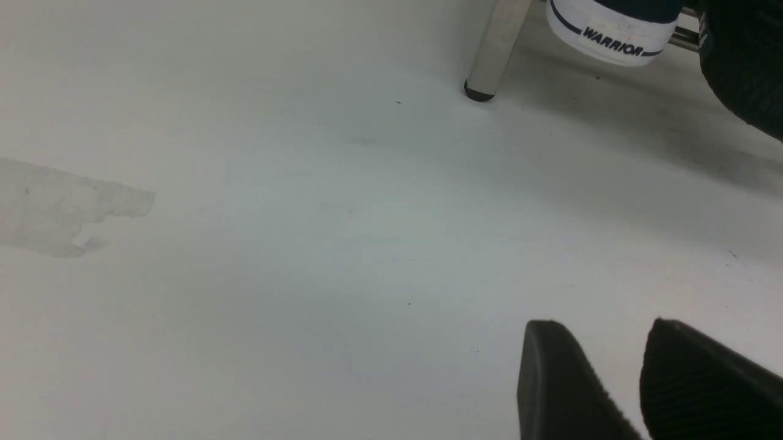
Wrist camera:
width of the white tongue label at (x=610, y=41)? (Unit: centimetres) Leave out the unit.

1.5

